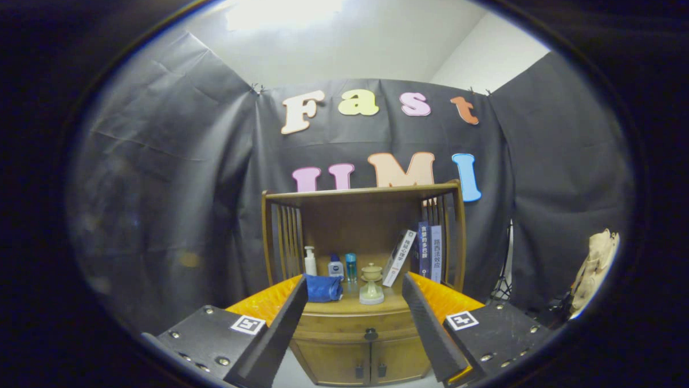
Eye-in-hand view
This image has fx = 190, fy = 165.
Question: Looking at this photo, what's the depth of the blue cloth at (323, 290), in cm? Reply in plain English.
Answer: Maybe 49.5cm.

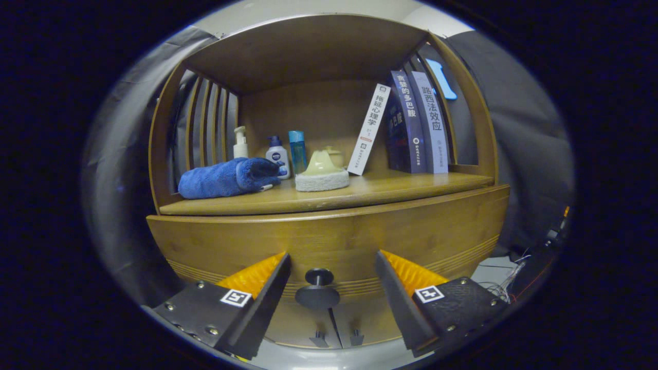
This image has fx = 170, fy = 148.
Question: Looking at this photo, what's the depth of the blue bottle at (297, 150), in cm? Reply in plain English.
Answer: Maybe 42.0cm.

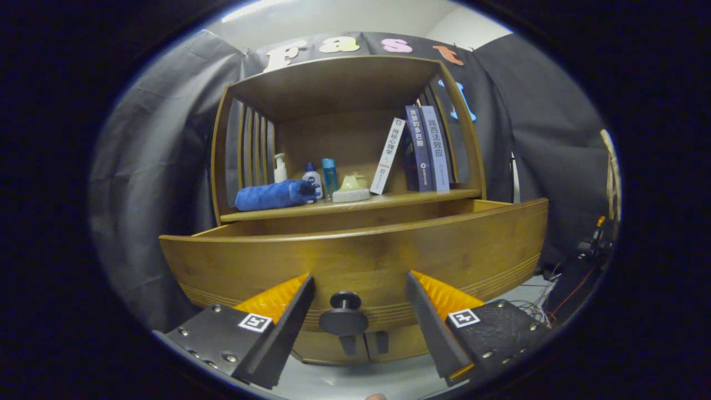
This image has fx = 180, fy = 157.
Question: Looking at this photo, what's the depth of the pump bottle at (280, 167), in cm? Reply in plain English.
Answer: Maybe 54.5cm.

